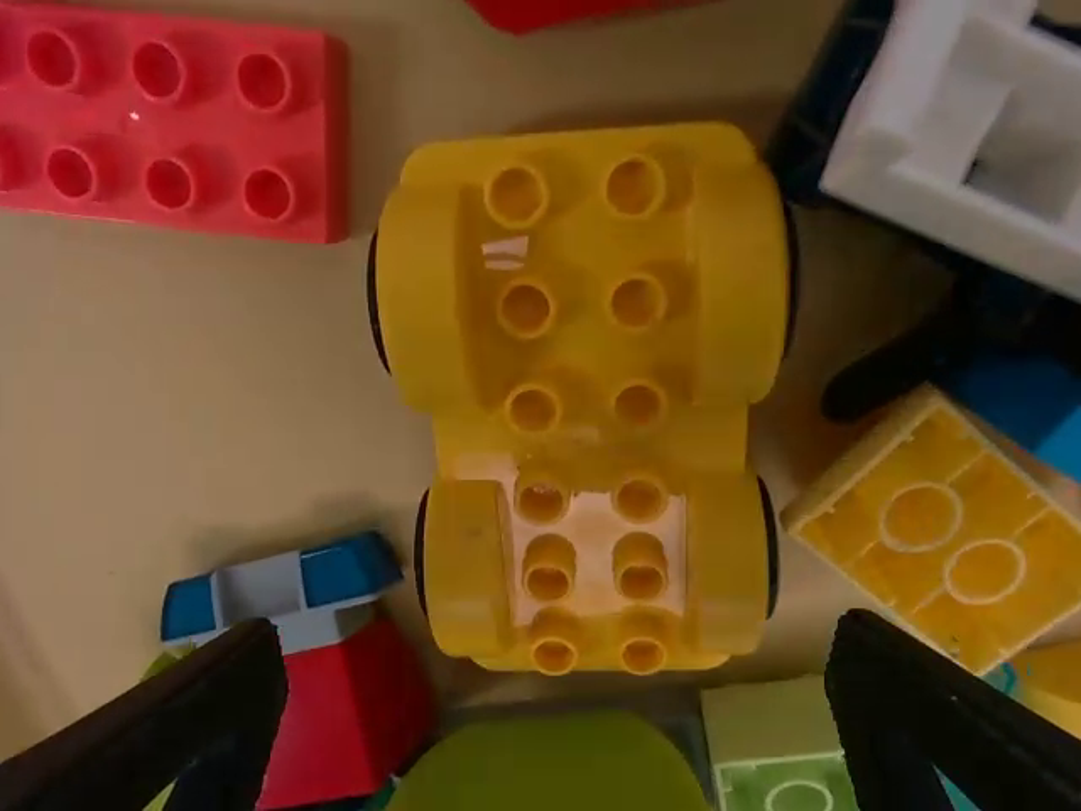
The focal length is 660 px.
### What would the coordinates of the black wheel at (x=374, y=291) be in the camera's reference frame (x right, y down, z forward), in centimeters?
(-2.7, -1.8, 9.9)

